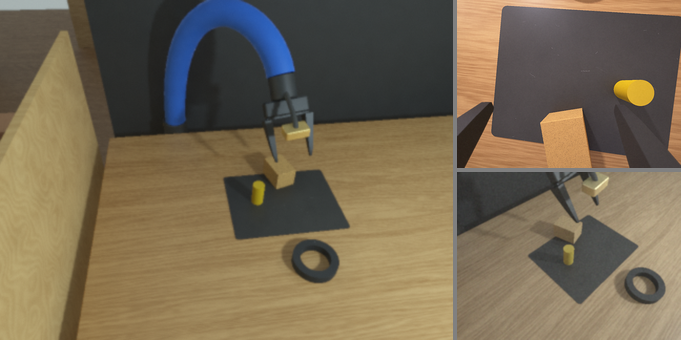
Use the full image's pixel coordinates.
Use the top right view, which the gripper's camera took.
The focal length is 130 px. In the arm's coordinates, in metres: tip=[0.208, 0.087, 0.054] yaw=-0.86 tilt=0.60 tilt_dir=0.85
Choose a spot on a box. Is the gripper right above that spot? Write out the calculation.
Box: pixel (566, 140)
Going straight down, the gripper lands at: (569, 91)
Error right in the image ≈ 0.003 m
Error up in the image ≈ -0.063 m
Image right, in the arm's axes = (cos(yaw), sin(yaw)) = (cos(-0.86), sin(-0.86)) = (0.652, -0.758)
Image up, in the arm's axes = (-sin(yaw), cos(yaw)) = (0.758, 0.652)
Move = error right × image right + error up × image up = 0.003 × (0.652, -0.758) + (-0.063) × (0.758, 0.652) = (-0.046, -0.043) m
Goal = tip + move = (0.208, 0.087) + (-0.046, -0.043) = (0.162, 0.044) m
Distance to move = √((-0.046)² + (-0.043)²) = 0.063 m
Lined up (within 0.02 m)? 0.063 ≥ 0.02, so no
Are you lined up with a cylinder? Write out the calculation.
Cylinder: pixel (634, 91)
Going straight down, the gripper lands at: (569, 91)
Error right in the image ≈ 0.090 m
Error up in the image ≈ 0.007 m
Image right, in the arm's axes = (cos(yaw), sin(yaw)) = (cos(-0.86), sin(-0.86)) = (0.652, -0.758)
Image up, in the arm's axes = (-sin(yaw), cos(yaw)) = (0.758, 0.652)
Move = error right × image right + error up × image up = 0.090 × (0.652, -0.758) + 0.007 × (0.758, 0.652) = (0.064, -0.064) m
Goal = tip + move = (0.208, 0.087) + (0.064, -0.064) = (0.272, 0.023) m
Distance to move = √(0.064² + (-0.064)²) = 0.091 m
Lined up (within 0.02 m)? 0.091 ≥ 0.02, so no
